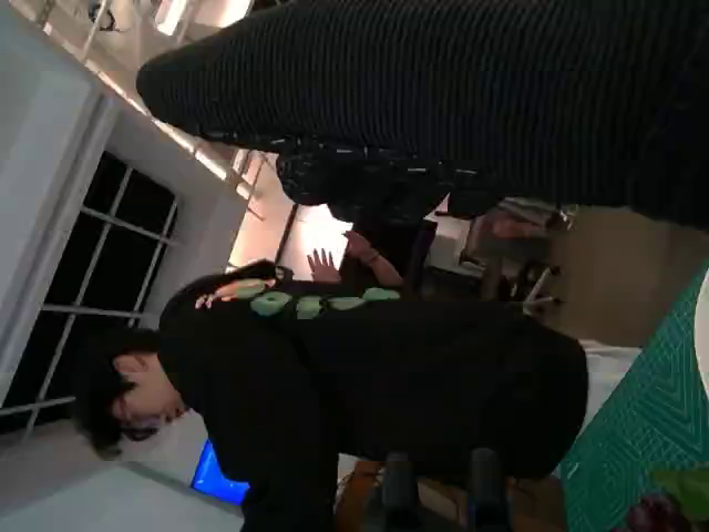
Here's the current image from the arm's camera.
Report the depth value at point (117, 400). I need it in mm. 760 mm
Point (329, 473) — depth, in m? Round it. 0.54 m
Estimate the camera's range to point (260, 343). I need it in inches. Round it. 24 in
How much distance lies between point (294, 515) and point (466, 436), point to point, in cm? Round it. 24 cm
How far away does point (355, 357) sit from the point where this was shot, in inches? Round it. 25 in
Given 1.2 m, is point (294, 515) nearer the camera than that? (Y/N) Y
